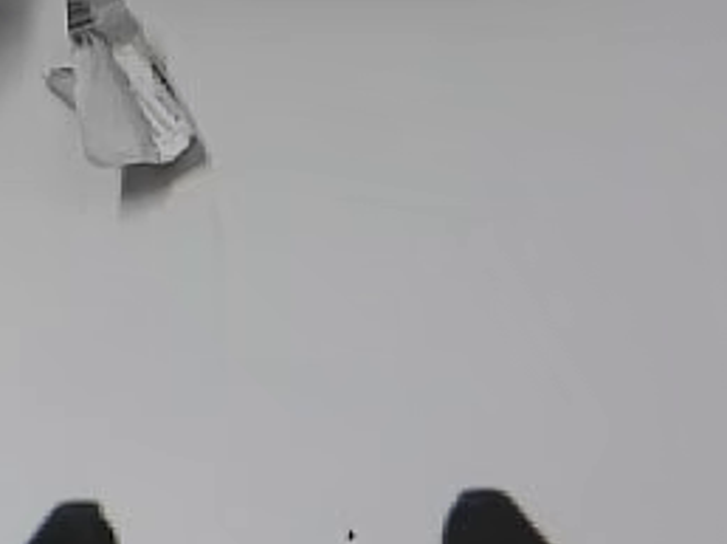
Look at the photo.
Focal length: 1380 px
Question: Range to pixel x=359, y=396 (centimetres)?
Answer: The camera is 39.2 centimetres from pixel x=359, y=396.

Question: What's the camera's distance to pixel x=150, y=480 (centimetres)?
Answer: Around 37.7 centimetres.

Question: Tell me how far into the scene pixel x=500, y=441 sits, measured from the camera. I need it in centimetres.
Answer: I'd estimate 38.1 centimetres.

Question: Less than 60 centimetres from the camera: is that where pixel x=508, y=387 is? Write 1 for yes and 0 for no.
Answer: 1

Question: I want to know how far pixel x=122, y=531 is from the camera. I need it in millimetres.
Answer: I'd estimate 368 millimetres.

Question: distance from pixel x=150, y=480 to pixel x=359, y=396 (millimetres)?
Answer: Somewhere around 63 millimetres.

